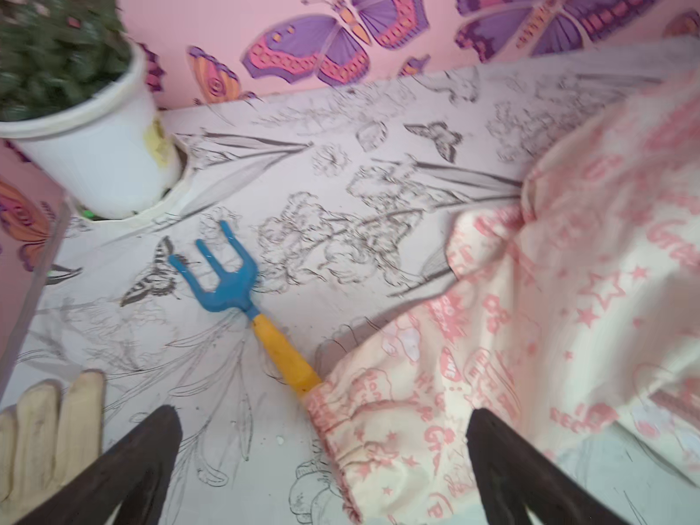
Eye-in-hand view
The separation between the fingertips and the sleeve at <378, 432> measures 14 cm.
The distance separating the small blue rake at <232, 287> from the fingertips is 24 cm.
